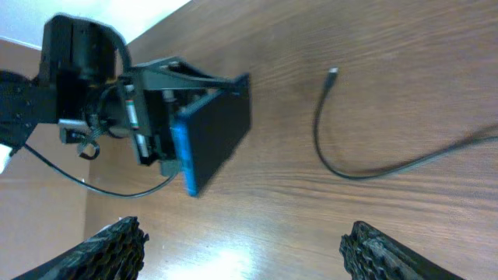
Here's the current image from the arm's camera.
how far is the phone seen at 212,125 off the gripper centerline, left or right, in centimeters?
left 3.1 centimetres
